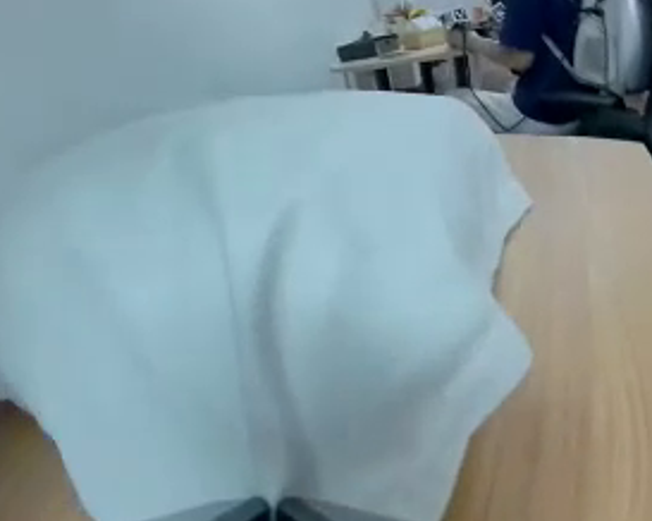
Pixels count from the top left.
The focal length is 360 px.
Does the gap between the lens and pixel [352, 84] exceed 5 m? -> nope
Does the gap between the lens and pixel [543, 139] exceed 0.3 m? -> yep
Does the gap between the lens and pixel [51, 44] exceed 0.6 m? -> yep
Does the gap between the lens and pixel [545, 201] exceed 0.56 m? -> nope
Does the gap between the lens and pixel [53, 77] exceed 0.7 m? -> yep
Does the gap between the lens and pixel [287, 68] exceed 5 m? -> nope
